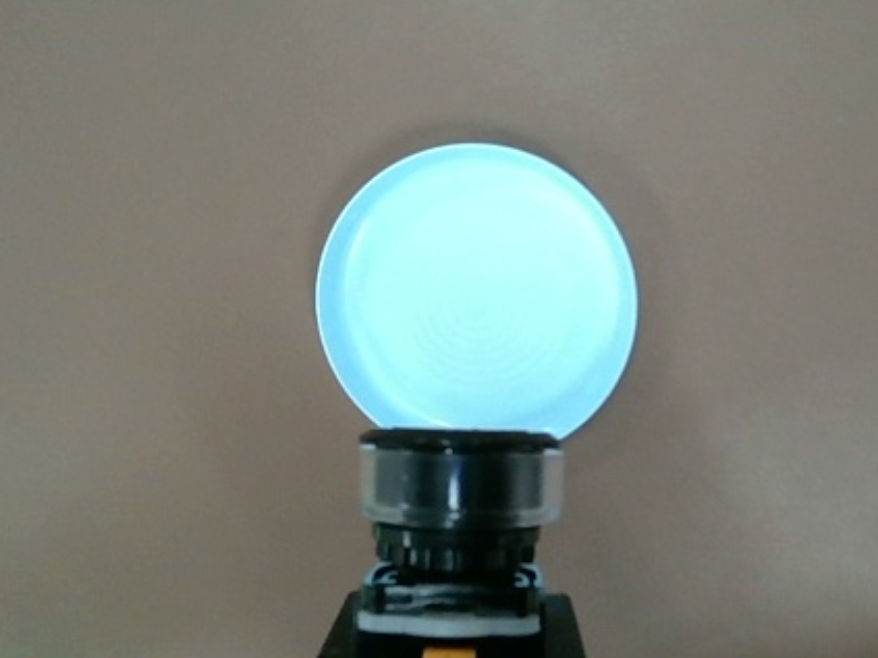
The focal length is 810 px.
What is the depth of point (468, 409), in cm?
49.7
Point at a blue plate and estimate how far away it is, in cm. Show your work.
Location: (476, 281)
Edge pixels: (319, 278), (636, 297)
Size in pixels = sqrt((636 - 319)^2 + (297 - 278)^2) = 318 px
True size: about 18.5 cm
Depth = focal length * true size / size in pixels = 810 * 18.5 / 318 = 47.1 cm
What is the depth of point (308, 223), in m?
0.48
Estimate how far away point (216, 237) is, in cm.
48.5
